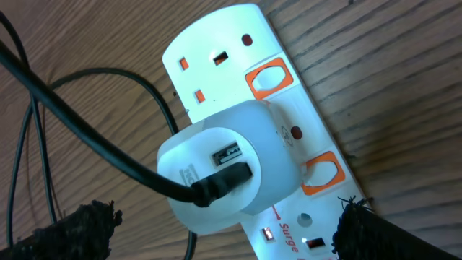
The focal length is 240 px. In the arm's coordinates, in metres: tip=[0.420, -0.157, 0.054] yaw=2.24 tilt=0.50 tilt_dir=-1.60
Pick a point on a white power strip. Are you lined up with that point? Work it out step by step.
White power strip: pixel (229, 67)
Spot straight below the gripper: (230, 212)
Offset right in the picture: about -0.015 m
Offset up in the picture: about 0.064 m
Picture right, in the arm's axes = (cos(yaw), sin(yaw)) = (cos(2.24), sin(2.24)) = (-0.620, 0.784)
Picture up, in the arm's axes = (-sin(yaw), cos(yaw)) = (-0.784, -0.620)
Move = offset right * picture right + offset up * picture up = -0.015 * (-0.620, 0.784) + 0.064 * (-0.784, -0.620) = (-0.041, -0.051) m
Goal = tip + move = (0.420, -0.157) + (-0.041, -0.051) = (0.379, -0.208) m
Length of the move = sqrt((-0.041)^2 + (-0.051)^2) = 0.065 m
Lined up (within 0.02 m)? 0.065 >= 0.02, so no
